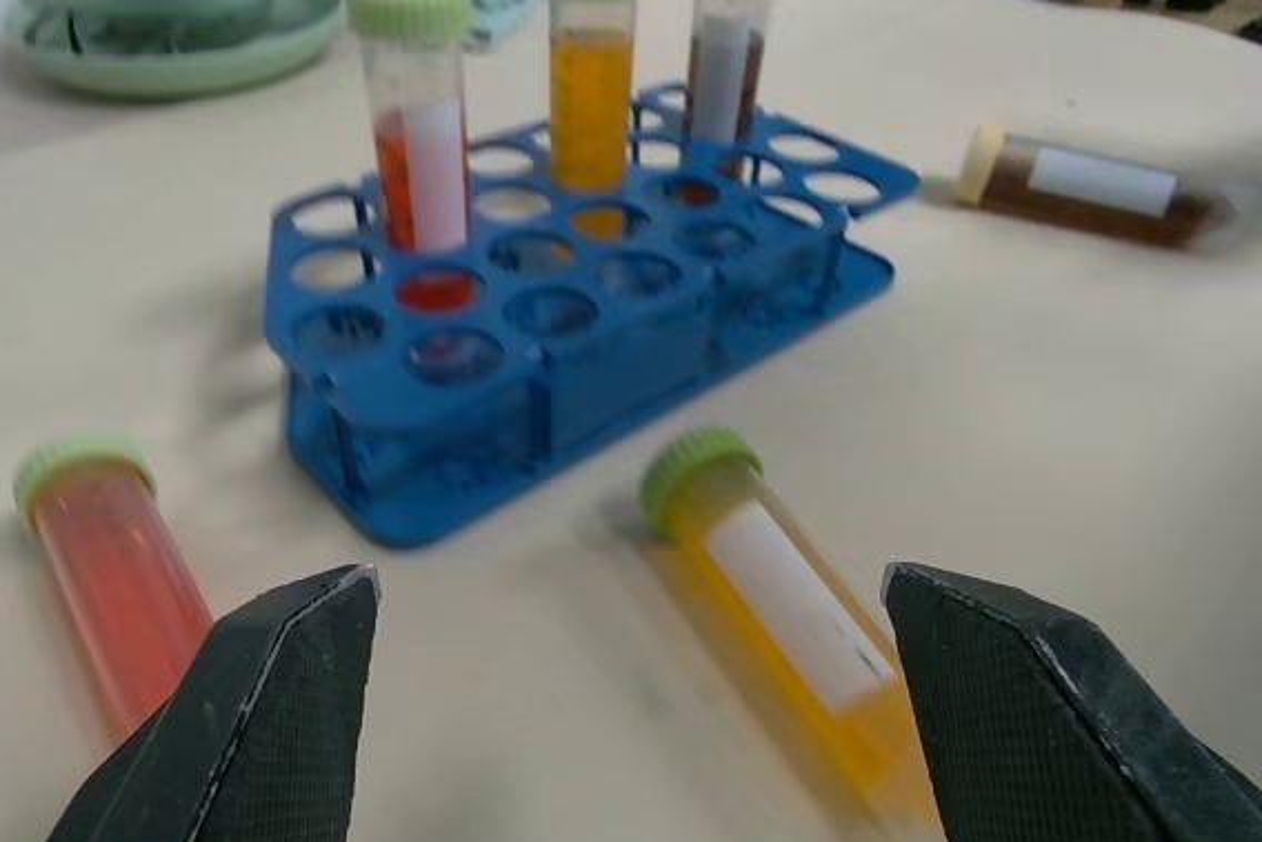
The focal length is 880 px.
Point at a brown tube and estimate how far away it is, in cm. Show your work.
Position in the image: (1018, 176)
Opposite edges: (968, 162), (1220, 225)
Span in the image = √((1220 - 968)² + (225 - 162)²) = 260 px
Real span ≈ 10.8 cm
Distance from the camera = focal length · real span / span in the image = 880 · 10.8 / 260 = 36.6 cm
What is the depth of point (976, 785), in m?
0.08
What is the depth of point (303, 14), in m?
0.54
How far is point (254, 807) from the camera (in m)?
0.07
